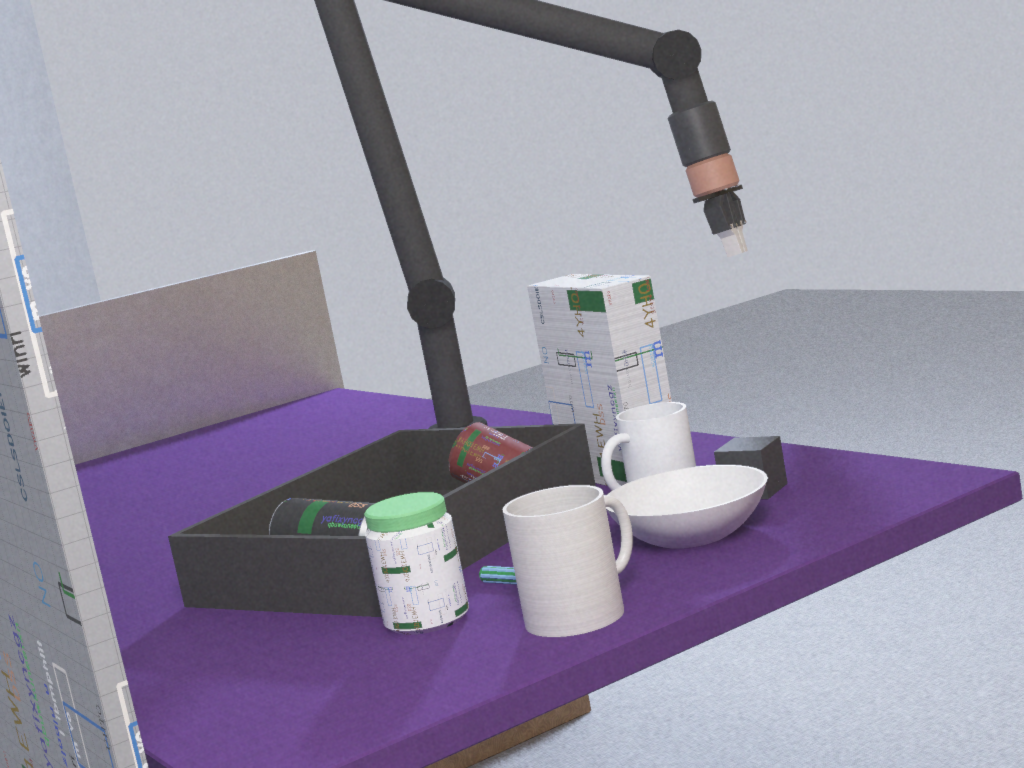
<question>How far is the mug at (567,559) from where the picture was taken? Roughly is fine.</question>
<answer>4 feet</answer>
<question>how far away is the box at (599,354) from the camera in this shot
Roughly is fine.</question>
<answer>6 feet</answer>
<question>Next, the distance between the spot at pixel (684,393) and the box at (599,354). Roughly is fine.</question>
<answer>14 feet</answer>
<question>What's the distance from my viewpoint to the jar at (415,563)? Roughly is fine.</question>
<answer>5 feet</answer>
<question>Camera distance of the spot at pixel (583,618)? Roughly is fine.</question>
<answer>4 feet</answer>
